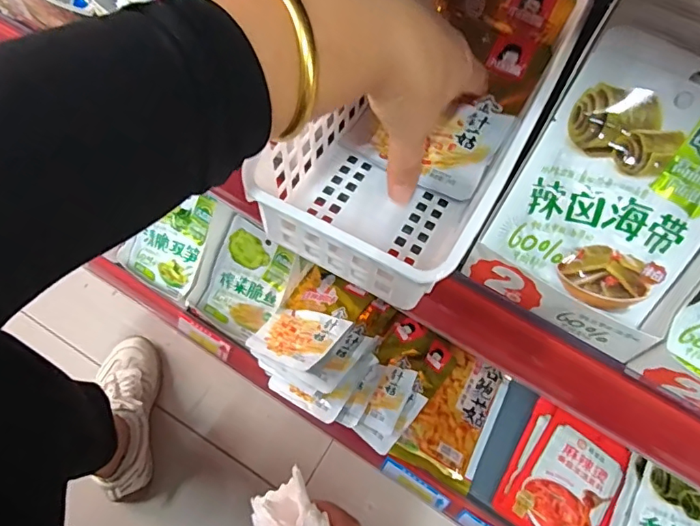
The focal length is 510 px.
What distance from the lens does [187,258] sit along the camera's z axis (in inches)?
26.98

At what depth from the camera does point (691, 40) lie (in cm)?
27.8

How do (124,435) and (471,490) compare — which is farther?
(124,435)

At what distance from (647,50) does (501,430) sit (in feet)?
1.653

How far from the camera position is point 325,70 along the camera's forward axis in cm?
21.9

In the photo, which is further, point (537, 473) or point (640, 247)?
point (537, 473)

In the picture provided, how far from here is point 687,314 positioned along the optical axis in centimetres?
30.1

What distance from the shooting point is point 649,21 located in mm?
282

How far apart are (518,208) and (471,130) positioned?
0.238ft

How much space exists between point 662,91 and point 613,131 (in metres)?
0.031

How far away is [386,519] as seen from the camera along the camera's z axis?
76.3cm

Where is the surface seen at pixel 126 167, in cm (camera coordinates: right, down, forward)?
(-8.7, -3.7, 20.0)

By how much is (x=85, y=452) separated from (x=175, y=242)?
0.900 feet

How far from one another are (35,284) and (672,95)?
1.083ft

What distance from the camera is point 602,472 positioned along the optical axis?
0.635 metres

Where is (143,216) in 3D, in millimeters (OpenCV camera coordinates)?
(-88, -20, 218)

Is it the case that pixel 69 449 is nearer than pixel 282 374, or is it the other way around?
pixel 69 449

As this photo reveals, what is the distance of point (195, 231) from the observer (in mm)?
677

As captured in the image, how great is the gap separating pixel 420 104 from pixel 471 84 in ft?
0.216

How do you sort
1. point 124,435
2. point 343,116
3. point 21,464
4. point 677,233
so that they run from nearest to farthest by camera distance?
point 677,233
point 343,116
point 21,464
point 124,435

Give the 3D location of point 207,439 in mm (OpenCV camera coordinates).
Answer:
(-225, 279, 808)

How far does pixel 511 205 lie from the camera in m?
0.327

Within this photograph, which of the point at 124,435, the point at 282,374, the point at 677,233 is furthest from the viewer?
the point at 124,435
